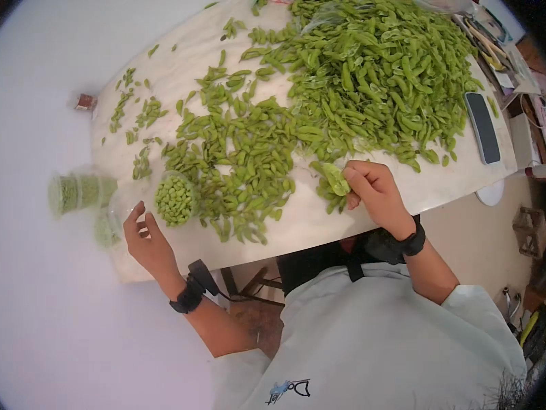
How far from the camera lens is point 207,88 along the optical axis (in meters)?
0.384

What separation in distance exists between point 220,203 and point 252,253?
0.113m

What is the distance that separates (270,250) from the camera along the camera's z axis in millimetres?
378

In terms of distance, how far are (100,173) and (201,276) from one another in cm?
48.3

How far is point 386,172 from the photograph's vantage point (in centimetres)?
23.4

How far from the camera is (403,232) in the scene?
24.4 centimetres

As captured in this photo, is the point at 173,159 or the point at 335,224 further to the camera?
the point at 173,159

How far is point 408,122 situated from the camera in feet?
0.926

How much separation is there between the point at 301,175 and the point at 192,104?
0.282 m

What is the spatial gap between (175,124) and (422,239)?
51.8cm

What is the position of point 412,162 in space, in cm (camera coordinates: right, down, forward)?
(25.3, -7.9, 31.3)

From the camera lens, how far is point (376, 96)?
0.279 meters

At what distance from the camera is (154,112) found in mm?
427

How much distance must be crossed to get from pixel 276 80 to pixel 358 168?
249 millimetres

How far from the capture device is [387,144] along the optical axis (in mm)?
310

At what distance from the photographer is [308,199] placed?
0.365 m

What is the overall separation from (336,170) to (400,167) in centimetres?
16.6

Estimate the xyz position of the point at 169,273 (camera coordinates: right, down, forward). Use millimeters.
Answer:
(-168, 110, 299)

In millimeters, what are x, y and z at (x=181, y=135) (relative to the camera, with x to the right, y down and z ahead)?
(-198, -155, 410)
